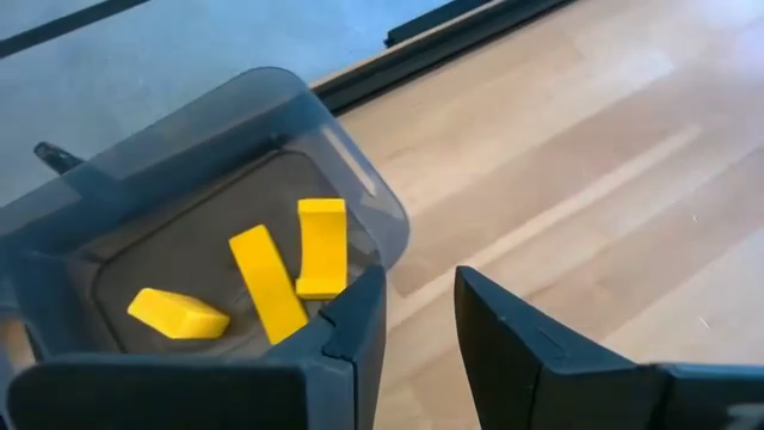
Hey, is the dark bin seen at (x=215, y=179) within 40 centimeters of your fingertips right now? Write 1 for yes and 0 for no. 1
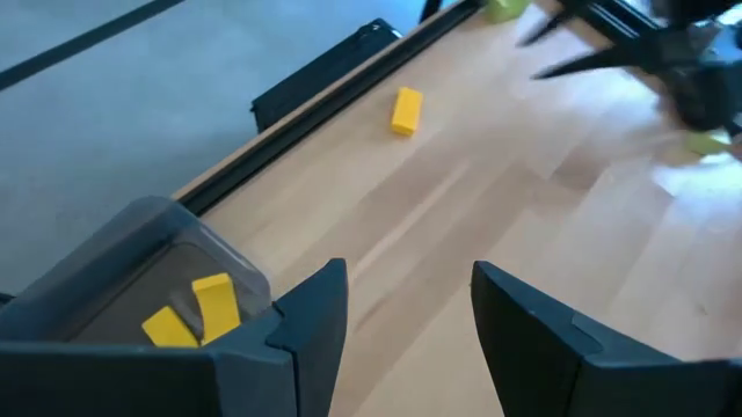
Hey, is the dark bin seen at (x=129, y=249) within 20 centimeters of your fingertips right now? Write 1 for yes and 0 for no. 0
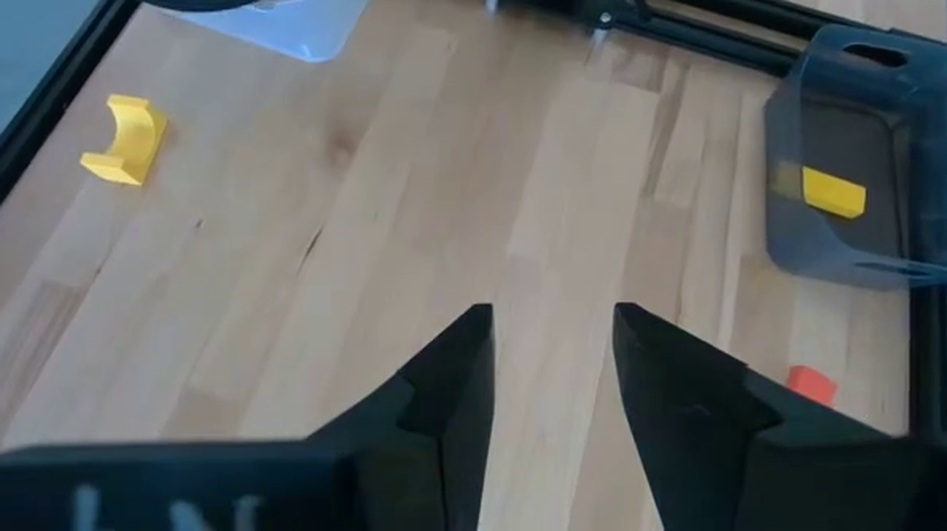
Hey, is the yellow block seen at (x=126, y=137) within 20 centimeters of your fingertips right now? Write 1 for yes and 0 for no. 0
